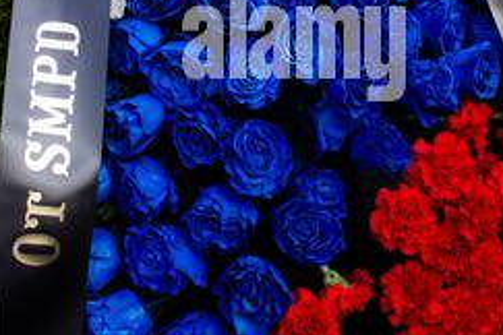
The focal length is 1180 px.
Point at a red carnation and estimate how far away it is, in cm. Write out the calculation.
Location: (404, 220)
Edges: (386, 189), (419, 253)
Size in the image = √((419 − 386)² + (253 − 189)²) = 72 px
True size ≈ 5.5 cm
Distance = focal length × true size / size in the image = 1180 × 5.5 / 72 = 90.1 cm
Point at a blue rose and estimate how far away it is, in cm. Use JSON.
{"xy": [253, 298], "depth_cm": 87.6}
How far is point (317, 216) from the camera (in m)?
0.892
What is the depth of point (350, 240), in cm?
93.2
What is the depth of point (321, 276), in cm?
91.0
